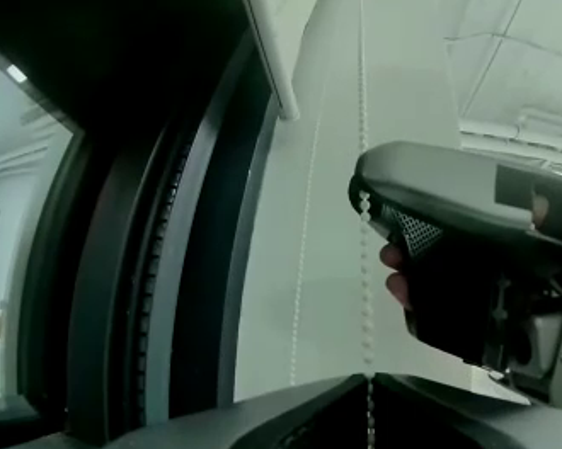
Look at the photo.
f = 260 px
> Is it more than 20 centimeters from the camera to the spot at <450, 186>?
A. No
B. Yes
A. No
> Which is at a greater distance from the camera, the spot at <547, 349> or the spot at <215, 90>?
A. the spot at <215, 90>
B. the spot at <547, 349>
A. the spot at <215, 90>
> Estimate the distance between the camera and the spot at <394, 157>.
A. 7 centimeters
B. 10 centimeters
B. 10 centimeters
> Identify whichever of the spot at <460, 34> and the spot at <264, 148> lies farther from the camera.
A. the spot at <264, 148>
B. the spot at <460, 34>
B. the spot at <460, 34>
